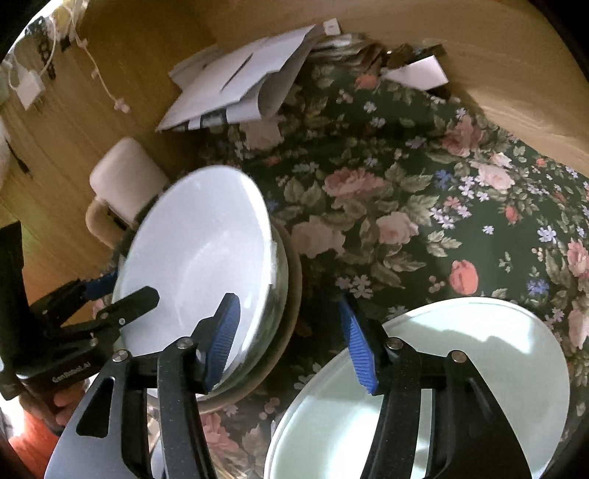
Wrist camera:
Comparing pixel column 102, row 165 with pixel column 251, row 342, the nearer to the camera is pixel column 251, row 342.
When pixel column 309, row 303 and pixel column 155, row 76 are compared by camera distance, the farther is pixel column 155, row 76.
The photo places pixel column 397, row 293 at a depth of 14.4 cm.
